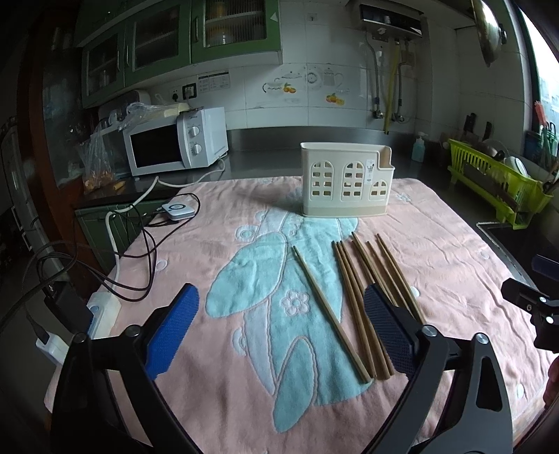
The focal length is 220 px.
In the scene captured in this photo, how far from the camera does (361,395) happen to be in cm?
15.3

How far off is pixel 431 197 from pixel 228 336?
0.616 meters

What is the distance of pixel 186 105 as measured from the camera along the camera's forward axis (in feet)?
2.991

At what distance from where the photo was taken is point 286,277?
0.998ft

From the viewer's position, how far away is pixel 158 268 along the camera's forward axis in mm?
318

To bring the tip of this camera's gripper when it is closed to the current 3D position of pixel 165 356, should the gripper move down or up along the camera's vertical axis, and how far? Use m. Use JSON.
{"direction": "down", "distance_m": 0.020}

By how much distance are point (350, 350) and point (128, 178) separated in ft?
3.716

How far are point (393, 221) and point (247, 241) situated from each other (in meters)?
0.304

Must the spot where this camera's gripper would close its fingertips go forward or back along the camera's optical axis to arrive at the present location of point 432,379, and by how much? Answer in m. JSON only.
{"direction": "back", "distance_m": 0.089}

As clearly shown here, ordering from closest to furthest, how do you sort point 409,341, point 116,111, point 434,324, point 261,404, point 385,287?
point 409,341 < point 261,404 < point 434,324 < point 385,287 < point 116,111

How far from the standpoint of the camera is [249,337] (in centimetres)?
22.3

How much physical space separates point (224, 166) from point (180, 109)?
16.81 inches

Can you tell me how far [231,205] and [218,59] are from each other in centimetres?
65.6

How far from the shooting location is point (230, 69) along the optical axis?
89.6cm

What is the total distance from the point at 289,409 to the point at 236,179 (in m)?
0.665

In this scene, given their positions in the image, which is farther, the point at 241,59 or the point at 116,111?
the point at 116,111

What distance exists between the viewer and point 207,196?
55.6 cm

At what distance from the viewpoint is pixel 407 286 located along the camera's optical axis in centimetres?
26.3

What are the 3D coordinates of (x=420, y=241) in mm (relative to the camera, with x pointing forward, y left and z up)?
(353, -266, -29)

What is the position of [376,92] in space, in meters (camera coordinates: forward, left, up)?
(0.938, -0.518, 0.733)

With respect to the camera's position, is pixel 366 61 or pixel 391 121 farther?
pixel 391 121

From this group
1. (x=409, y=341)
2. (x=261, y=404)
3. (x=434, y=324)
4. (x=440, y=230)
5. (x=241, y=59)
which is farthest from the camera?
(x=241, y=59)

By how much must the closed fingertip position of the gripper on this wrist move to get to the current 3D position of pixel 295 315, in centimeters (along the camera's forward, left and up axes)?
(11.9, -1.6, -7.6)

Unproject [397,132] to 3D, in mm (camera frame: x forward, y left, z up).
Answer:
(1034, -667, 538)

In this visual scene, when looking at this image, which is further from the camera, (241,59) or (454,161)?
(241,59)

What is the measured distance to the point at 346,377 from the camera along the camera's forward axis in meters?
0.174

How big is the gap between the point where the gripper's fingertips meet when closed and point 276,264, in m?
0.199
